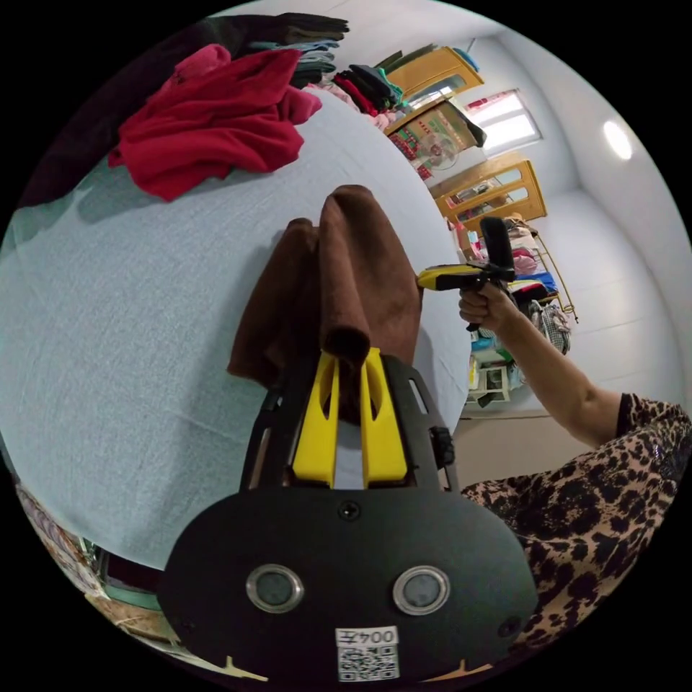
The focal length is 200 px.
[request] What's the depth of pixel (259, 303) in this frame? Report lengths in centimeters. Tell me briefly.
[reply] Pixel (259, 303) has a depth from the camera of 22.8 centimeters.
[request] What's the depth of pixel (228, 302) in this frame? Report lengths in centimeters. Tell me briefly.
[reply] Pixel (228, 302) has a depth from the camera of 21.8 centimeters.
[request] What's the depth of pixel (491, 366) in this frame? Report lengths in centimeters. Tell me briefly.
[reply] Pixel (491, 366) has a depth from the camera of 237.3 centimeters.
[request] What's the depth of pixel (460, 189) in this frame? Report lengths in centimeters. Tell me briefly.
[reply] Pixel (460, 189) has a depth from the camera of 291.1 centimeters.
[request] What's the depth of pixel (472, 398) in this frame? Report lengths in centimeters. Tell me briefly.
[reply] Pixel (472, 398) has a depth from the camera of 255.5 centimeters.
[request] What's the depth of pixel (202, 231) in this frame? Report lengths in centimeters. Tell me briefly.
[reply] Pixel (202, 231) has a depth from the camera of 19.6 centimeters.
